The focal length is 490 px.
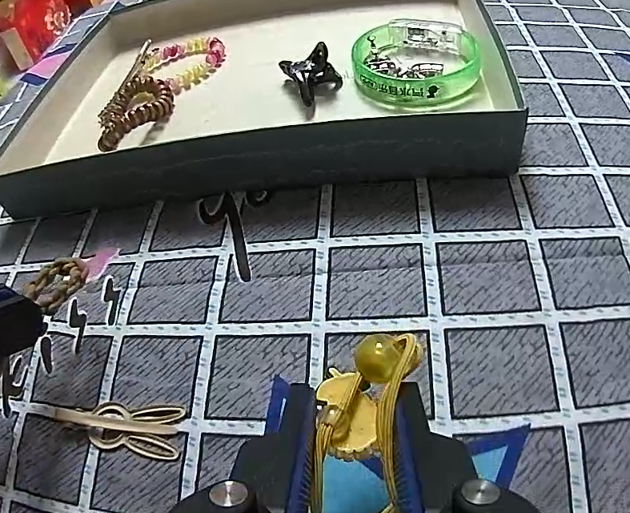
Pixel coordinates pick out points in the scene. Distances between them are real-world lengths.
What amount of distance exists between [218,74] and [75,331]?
186 millimetres

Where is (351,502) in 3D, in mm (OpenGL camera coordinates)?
(10, -76, -139)

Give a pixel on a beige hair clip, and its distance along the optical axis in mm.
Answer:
[123, 423], 167 mm

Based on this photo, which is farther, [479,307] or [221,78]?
[221,78]

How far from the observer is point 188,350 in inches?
7.24

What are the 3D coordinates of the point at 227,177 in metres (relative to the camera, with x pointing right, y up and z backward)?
(-0.041, 0.037, -0.224)

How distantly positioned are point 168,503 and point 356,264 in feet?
0.374

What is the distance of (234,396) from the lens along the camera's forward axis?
0.169m

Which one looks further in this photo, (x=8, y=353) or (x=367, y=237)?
(x=367, y=237)

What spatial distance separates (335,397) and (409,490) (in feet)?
0.146

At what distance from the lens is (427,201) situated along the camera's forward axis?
20.8cm

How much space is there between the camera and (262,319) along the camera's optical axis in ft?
0.611

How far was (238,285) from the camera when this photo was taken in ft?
0.648

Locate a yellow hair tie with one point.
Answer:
(363, 418)

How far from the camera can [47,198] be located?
242 millimetres

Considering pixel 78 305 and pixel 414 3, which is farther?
pixel 414 3

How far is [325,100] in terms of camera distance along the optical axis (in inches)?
10.21

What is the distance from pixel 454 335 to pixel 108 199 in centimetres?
18.3

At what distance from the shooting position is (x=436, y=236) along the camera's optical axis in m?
0.195
